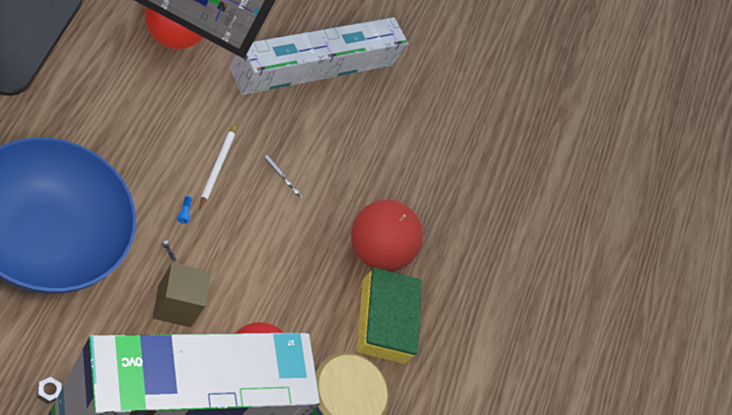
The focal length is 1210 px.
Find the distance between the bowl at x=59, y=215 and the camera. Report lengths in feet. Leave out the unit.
3.8
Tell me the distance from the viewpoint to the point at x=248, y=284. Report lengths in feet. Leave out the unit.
4.0
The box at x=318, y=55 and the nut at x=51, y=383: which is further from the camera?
box
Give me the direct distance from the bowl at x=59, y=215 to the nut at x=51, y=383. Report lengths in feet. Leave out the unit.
0.6
